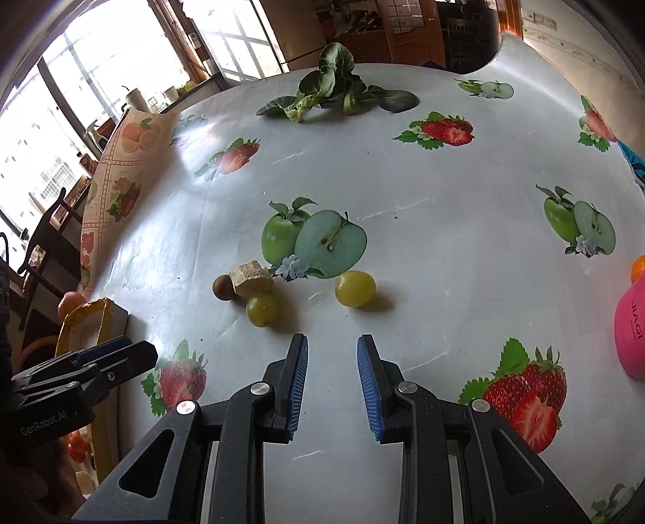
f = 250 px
camera depth of the green grape located at (354,290) - 15.7 cm
the green grape located at (354,290) real width - 2.6 cm
